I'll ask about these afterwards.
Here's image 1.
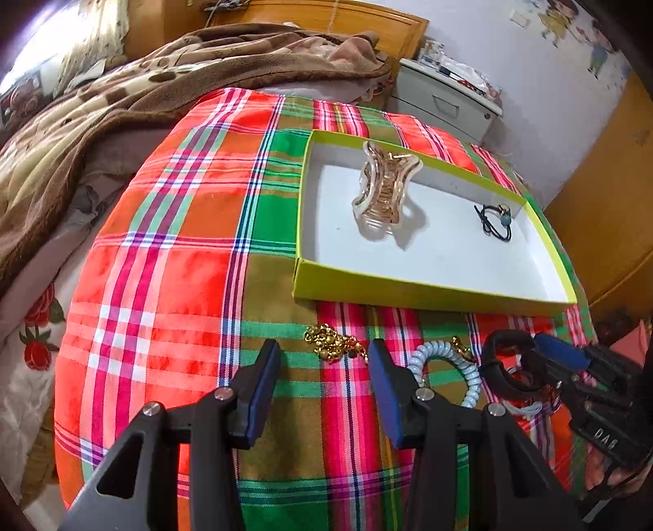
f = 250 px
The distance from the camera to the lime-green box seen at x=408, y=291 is 13.2 centimeters.
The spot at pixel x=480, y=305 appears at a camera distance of 14.8 centimeters.
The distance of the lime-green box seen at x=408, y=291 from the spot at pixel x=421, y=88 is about 91.9 centimeters.
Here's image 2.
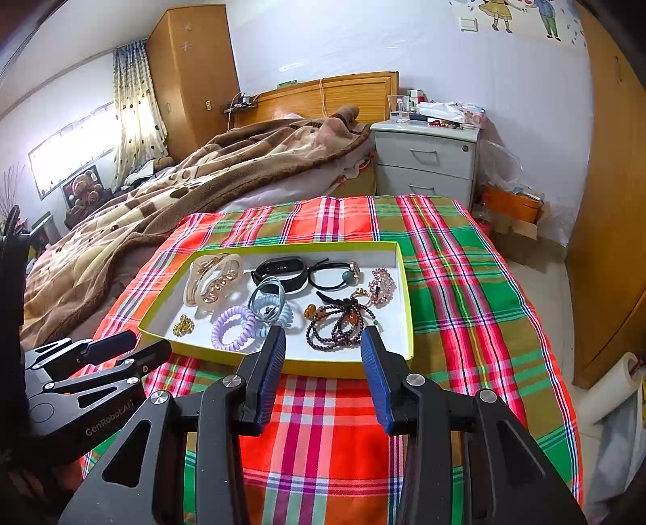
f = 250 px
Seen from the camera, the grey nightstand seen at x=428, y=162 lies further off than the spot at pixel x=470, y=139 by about 15.0 centimeters.
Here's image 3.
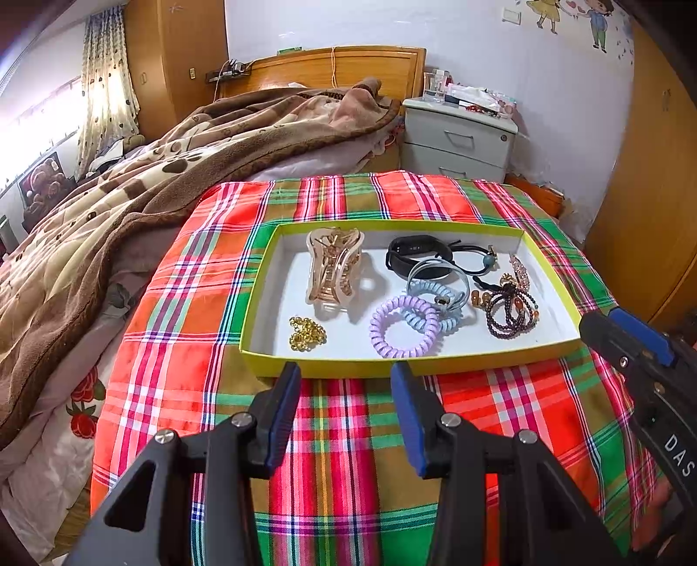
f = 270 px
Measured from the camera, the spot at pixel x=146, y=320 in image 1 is 11.4 centimeters away.
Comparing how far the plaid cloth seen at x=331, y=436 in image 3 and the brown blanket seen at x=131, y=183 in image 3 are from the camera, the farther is the brown blanket.
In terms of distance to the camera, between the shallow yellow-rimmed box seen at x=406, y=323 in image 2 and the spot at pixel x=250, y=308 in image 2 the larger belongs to the spot at pixel x=250, y=308 in image 2.
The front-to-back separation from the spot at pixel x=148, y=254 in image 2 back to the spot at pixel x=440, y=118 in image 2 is 28.2 centimeters.
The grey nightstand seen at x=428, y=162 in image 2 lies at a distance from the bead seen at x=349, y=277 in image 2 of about 74.3 centimeters.
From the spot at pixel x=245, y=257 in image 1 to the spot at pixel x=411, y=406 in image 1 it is 12.2 centimeters.
